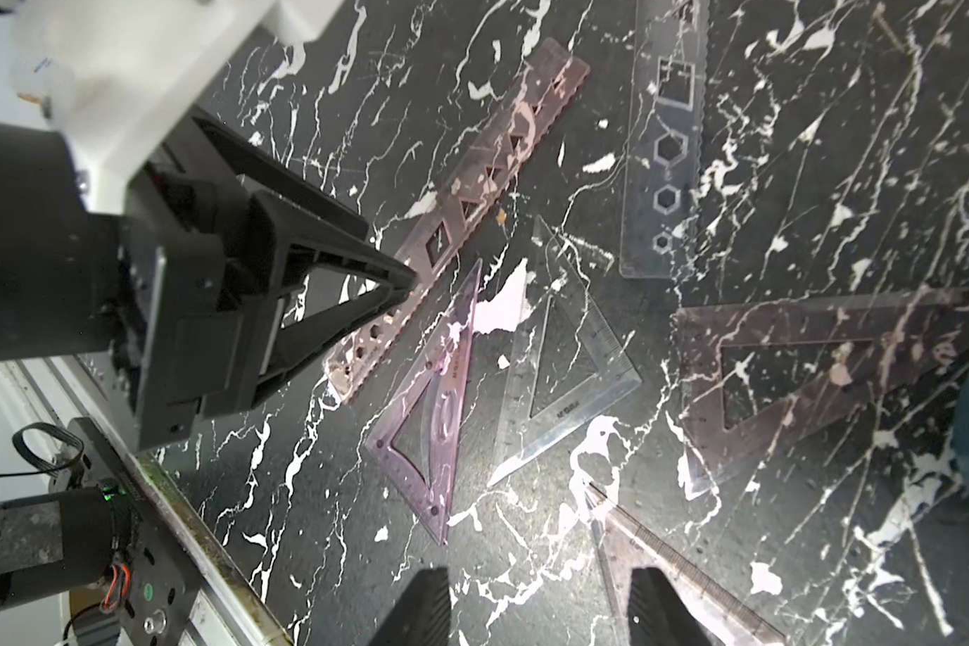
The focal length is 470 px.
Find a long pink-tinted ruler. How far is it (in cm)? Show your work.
Pixel: (553, 74)
Opposite edges: (332, 389), (568, 51)
Apparent span = √((568 − 332)² + (389 − 51)²) = 412 px
Physical span ≈ 21.3 cm
Distance from the camera = focal length × physical span ÷ apparent span = 470 × 21.3 ÷ 412 = 24.3 cm
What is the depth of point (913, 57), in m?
0.167
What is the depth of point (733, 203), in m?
0.189
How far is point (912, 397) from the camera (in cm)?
15.8
